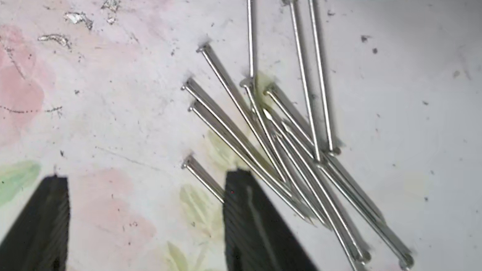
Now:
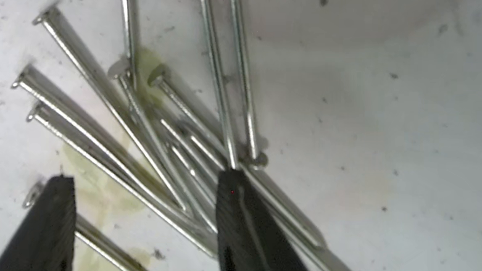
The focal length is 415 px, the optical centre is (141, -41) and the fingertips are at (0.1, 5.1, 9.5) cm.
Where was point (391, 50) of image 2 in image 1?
[422, 85]
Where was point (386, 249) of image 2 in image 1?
[429, 231]
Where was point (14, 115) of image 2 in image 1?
[179, 109]
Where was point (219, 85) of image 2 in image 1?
[308, 100]
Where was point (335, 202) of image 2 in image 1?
[390, 190]
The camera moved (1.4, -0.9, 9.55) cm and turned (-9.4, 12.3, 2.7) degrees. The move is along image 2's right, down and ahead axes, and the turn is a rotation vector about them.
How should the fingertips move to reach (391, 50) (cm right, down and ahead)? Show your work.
In image 1: (422, 85)
Lens distortion: small
With the camera's turn undone = (422, 85) rotated by (9.4, -12.3, -2.7) degrees = (304, -5)
Parallax in x = 304 - 391 = -87 px
Pixels from centre = 304 - 141 = 163 px
Depth = (focal length * move right - pixels from centre * move ahead) / parallax = (415 * 1.4 - 163 * 9.55) / (-87) = (581 - 1556.65) / (-87) = -975.65 / (-87) = 11.2 cm
Right of the camera: about 6.7 cm
Down from the camera: about 2.3 cm
Offset = (right, down, depth) - fingertips = (6.7, 2.3, 11.2) - (0.1, 5.1, 9.5) = (6.6, -2.8, 1.7) cm
Is that point where the fingertips would close? no
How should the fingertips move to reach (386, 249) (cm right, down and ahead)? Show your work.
In image 1: (429, 231)
Lens distortion: small
With the camera's turn undone = (429, 231) rotated by (9.4, -12.3, -2.7) degrees = (305, 110)
Parallax in y = 110 - 249 = -139 px
Pixels from centre = 110 - (-41) = 151 px
Depth = (focal length * move down - pixels from centre * move ahead) / parallax = (415 * (-0.9) - 151 * 9.55) / (-139) = (-373.5 - 1442.05) / (-139) = -1815.55 / (-139) = 13.1 cm
Right of the camera: about 7.8 cm
Down from the camera: about 8.6 cm
Offset = (right, down, depth) - fingertips = (7.8, 8.6, 13.1) - (0.1, 5.1, 9.5) = (7.7, 3.5, 3.6) cm
Is that point where the fingertips would close? no
